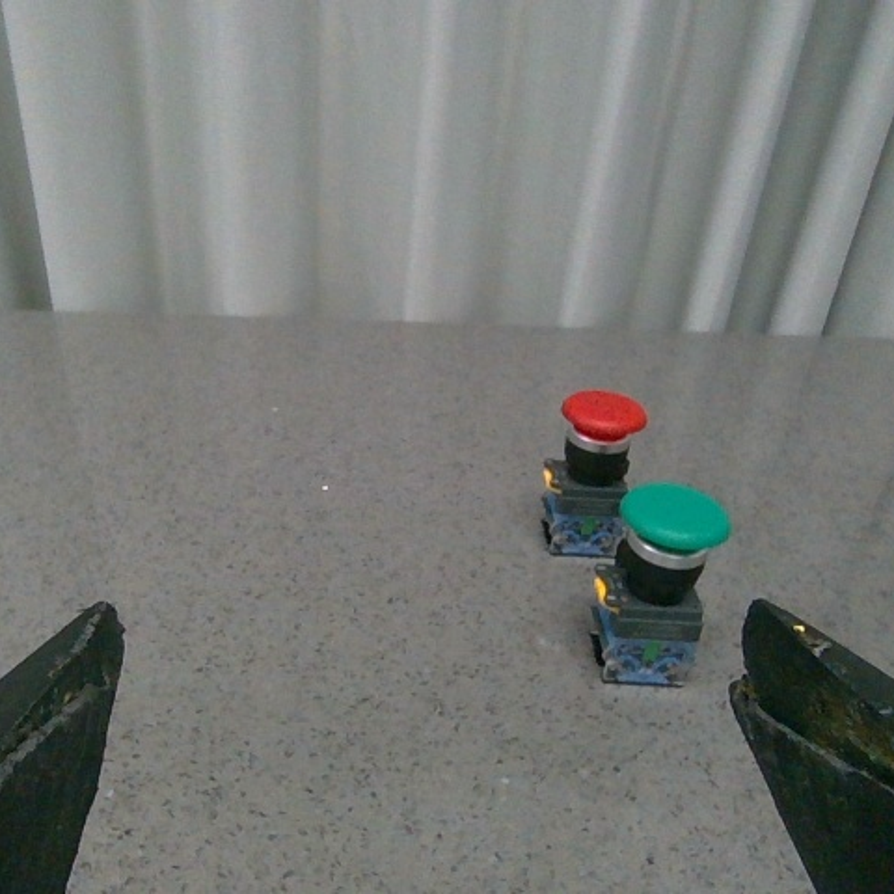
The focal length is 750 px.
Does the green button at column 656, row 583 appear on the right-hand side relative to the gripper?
Yep.

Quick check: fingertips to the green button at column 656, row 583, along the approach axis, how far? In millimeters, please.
About 131 mm.

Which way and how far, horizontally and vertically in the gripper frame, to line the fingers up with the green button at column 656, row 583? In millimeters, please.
Right by 101 mm, then down by 104 mm.

